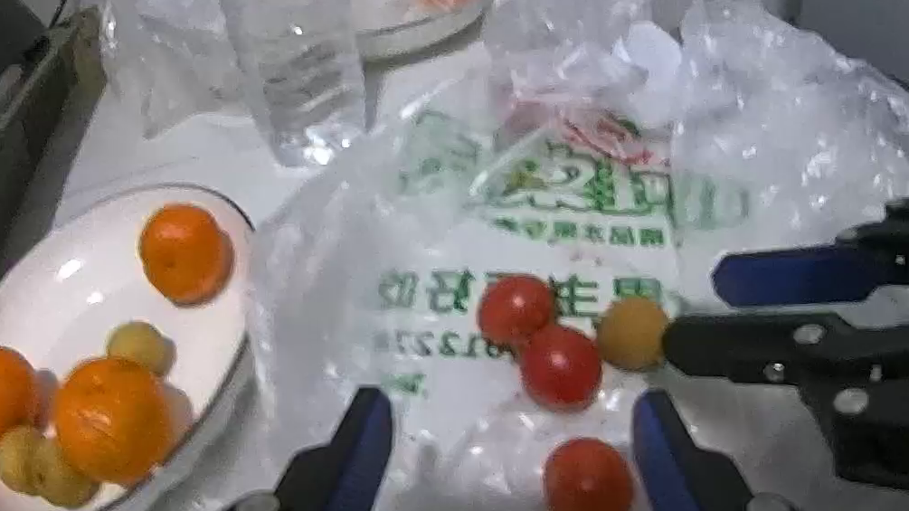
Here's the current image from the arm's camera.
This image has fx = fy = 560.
Seen from the camera, does the white plate near 76,286 have to move closer or farther to get over to the orange near 111,408?
Answer: closer
Relative to the photo, should the white plate near 76,286 be pushed down or up so it arrives at the orange near 111,408?
Answer: down
To end up at the red tomato near 558,359, should the white plate near 76,286 be nudged left or right?
Answer: right
